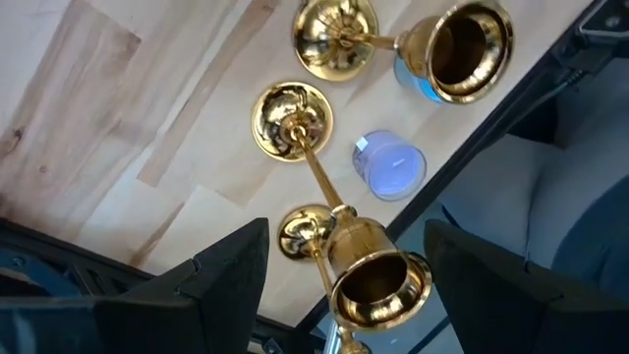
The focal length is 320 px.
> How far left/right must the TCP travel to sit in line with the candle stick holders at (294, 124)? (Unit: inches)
About 1.1 in left.
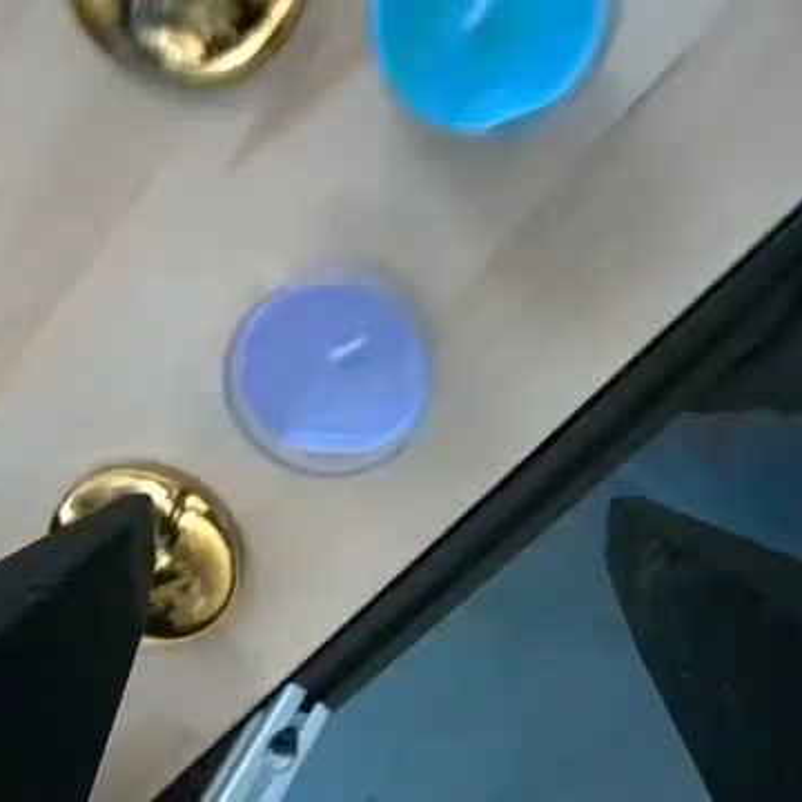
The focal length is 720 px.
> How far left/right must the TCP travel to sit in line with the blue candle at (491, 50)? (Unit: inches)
About 1.1 in right.
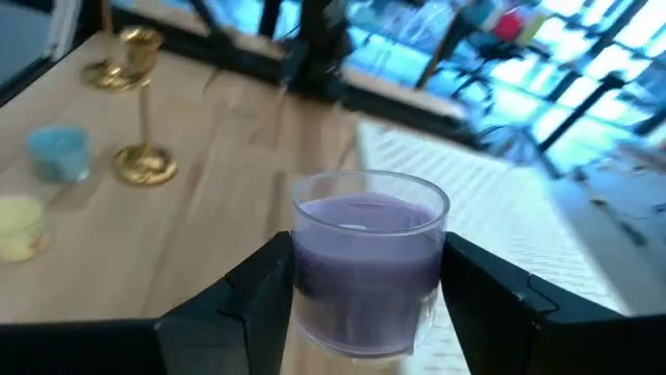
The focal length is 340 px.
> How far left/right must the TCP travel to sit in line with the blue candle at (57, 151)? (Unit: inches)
About 11.5 in left.
